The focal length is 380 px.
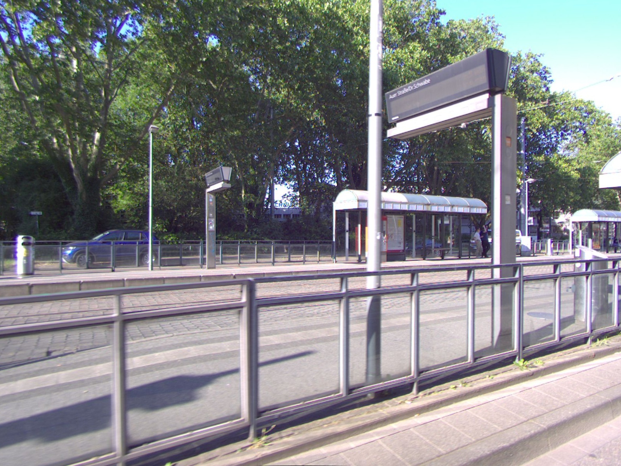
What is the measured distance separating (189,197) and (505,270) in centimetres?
2314

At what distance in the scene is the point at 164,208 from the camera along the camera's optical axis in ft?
80.2

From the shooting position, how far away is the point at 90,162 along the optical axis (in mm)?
22831

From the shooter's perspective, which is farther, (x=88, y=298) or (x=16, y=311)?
(x=88, y=298)

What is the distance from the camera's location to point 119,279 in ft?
32.2

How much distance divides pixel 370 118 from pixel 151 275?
29.2ft

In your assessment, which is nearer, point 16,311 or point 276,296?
point 16,311

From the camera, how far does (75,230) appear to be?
21943mm

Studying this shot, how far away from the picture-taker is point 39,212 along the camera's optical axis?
21.3 meters

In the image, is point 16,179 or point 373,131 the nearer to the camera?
point 373,131

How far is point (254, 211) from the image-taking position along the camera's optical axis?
28.1 meters

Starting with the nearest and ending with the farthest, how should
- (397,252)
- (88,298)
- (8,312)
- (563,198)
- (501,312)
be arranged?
(501,312) → (8,312) → (88,298) → (397,252) → (563,198)

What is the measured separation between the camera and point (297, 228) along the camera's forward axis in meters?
31.1

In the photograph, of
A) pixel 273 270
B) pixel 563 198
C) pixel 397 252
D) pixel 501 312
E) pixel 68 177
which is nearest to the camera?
pixel 501 312

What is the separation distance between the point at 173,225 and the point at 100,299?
20.0m

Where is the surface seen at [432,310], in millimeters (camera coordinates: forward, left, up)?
(5832, -1859, -1137)

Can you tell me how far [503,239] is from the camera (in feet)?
13.6

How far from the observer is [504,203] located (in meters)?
4.20

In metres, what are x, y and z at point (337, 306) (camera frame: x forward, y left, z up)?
(7.92, -0.55, -1.46)

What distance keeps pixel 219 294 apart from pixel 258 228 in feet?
60.6

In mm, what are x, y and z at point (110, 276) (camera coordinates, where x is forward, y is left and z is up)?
(9965, 5266, -1105)

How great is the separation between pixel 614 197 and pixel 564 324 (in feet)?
244

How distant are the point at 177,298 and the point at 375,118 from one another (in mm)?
7137
